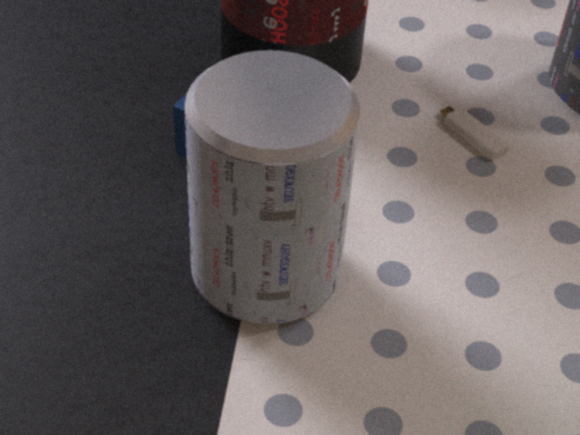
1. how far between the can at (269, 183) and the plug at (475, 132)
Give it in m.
approx. 0.203m
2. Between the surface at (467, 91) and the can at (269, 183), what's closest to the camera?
the can at (269, 183)
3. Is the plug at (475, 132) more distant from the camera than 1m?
no
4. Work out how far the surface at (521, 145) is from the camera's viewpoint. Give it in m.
approx. 0.566m
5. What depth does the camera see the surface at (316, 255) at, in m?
approx. 0.438m
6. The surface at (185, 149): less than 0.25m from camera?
no
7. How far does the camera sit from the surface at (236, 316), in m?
approx. 0.462m
